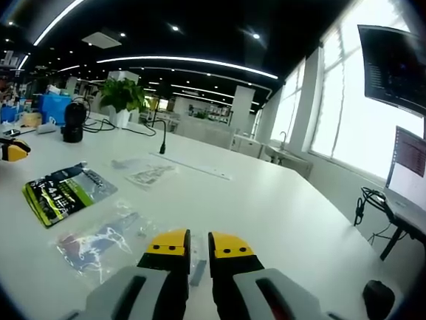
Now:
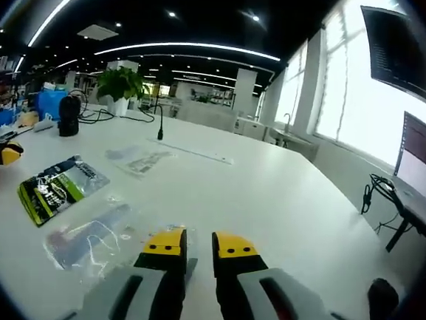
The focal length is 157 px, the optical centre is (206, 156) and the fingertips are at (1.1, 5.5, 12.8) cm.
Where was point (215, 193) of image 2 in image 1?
[217, 206]
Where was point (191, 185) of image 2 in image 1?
[195, 198]
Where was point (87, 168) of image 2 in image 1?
[95, 175]
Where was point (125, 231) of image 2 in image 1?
[136, 238]
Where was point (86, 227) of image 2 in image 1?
[96, 232]
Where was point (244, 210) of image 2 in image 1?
[243, 221]
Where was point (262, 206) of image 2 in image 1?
[260, 218]
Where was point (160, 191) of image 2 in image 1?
[166, 201]
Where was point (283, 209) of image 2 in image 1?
[280, 221]
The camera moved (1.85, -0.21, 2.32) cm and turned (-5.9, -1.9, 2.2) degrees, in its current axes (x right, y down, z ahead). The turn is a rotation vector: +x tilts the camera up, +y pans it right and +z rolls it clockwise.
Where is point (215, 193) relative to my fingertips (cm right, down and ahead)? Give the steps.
Match in image 1: (217, 206)
Lens distortion: small
Without the rotation = (217, 206) rotated by (5.9, 1.9, -2.2) degrees = (223, 188)
Disparity in x = 223 − 215 = 8 px, too small to triangulate
Depth ≈ 28.6 cm
Right of the camera ≈ 1.8 cm
Down from the camera ≈ 7.1 cm
From the fingertips = (right, down, depth) − fingertips = (1.8, 7.1, 28.6) − (1.1, 5.5, 12.8) = (0.7, 1.6, 15.8) cm
Between the fingers? no
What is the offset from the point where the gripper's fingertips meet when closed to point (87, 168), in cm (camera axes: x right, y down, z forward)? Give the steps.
Match in image 1: (95, 175)
Lens distortion: too large to triangulate
Depth ≈ 23.6 cm
Right of the camera ≈ -22.8 cm
Down from the camera ≈ 2.3 cm
From the fingertips = (right, down, depth) − fingertips = (-22.8, 2.3, 23.6) − (1.1, 5.5, 12.8) = (-23.9, -3.2, 10.8) cm
Between the fingers? no
